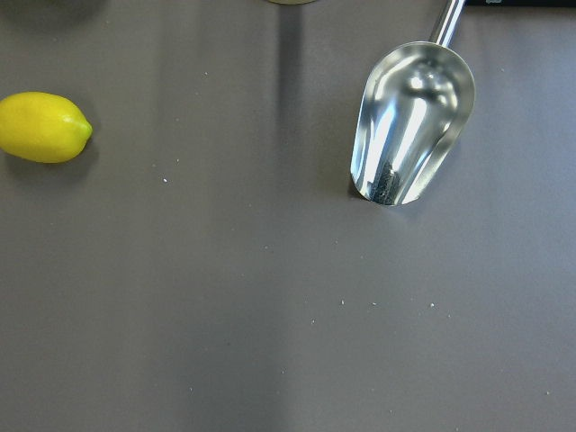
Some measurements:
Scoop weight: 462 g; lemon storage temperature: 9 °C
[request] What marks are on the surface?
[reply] Small, pale specks
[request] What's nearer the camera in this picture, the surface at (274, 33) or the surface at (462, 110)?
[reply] the surface at (462, 110)
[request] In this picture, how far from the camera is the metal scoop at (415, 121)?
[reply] 384 millimetres
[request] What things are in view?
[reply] A lemon and a metal scoop are on a grey surface, with partly visible objects at the top edge.
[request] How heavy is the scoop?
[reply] 462 g
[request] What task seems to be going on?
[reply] No clear task is under way; a few items are just resting on a surface.
